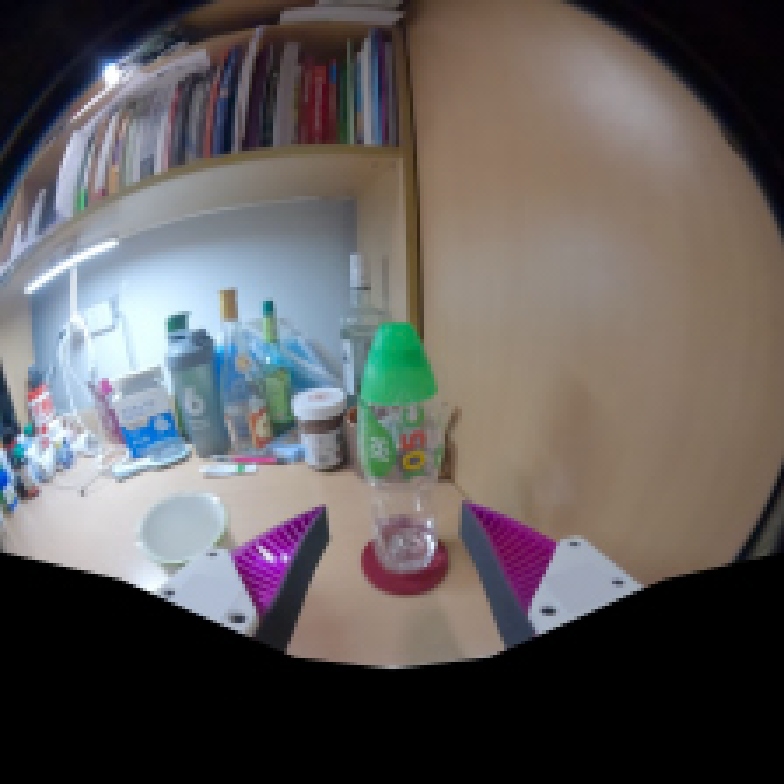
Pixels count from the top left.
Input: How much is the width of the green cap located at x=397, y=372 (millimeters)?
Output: 42 mm
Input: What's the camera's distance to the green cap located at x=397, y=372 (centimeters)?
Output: 19.6 cm
